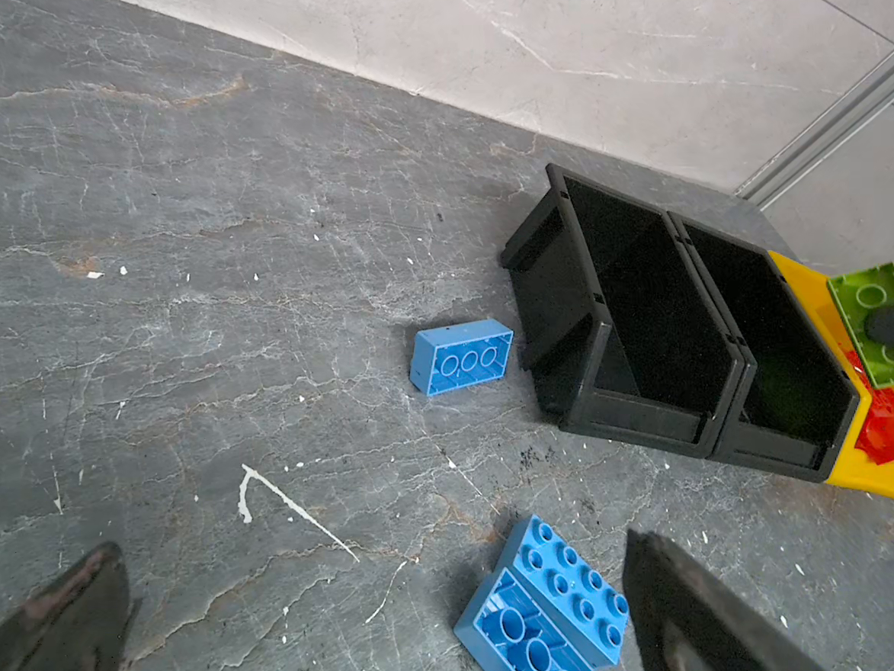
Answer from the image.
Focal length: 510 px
Hey, if I nudge the gripper 40 cm forward, are the fingertips going to end up short of the green lego at pixel <866, 289>? Yes or no?
no

which direction does the green lego at pixel <866, 289> need to be dragged to reach the black bin at pixel <632, 356>, right or left?
left

Would the fingertips overshoot the level of the black bin at pixel <632, 356> were the gripper moved 40 cm forward along its axis? Yes or no?
yes

